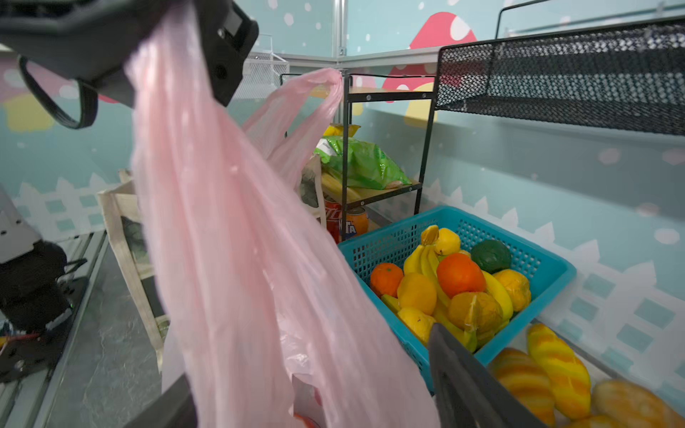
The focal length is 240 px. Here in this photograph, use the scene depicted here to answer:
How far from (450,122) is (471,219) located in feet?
0.713

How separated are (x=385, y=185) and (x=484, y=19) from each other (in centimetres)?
35.5

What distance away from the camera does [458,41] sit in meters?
0.511

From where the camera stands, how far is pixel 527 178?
45.3 centimetres

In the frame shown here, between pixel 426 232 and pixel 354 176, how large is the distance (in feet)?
0.554

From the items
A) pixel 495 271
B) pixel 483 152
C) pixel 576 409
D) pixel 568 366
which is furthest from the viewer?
pixel 483 152

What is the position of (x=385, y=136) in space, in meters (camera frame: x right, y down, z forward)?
(0.151, -0.200, 0.749)

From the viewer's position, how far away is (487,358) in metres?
0.269

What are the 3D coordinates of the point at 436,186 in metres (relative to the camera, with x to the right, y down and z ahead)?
(0.262, -0.046, 0.625)

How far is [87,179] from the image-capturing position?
1.983ft

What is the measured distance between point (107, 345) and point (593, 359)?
2.608 feet

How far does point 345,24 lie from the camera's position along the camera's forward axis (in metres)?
0.785

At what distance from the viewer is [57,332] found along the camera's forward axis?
0.391m

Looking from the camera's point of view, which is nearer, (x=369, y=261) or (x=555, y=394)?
(x=555, y=394)

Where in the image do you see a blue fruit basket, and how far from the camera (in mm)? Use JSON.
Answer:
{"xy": [548, 266], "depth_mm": 430}

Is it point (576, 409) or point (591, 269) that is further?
point (591, 269)

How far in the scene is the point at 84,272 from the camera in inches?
20.35

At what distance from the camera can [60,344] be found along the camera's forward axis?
0.378 m
